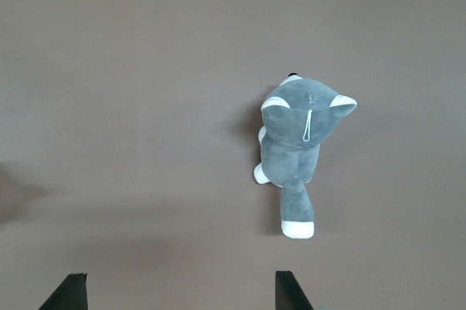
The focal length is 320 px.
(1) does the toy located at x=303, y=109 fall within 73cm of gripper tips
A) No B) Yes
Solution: B
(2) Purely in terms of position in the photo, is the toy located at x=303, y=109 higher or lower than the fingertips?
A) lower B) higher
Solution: B
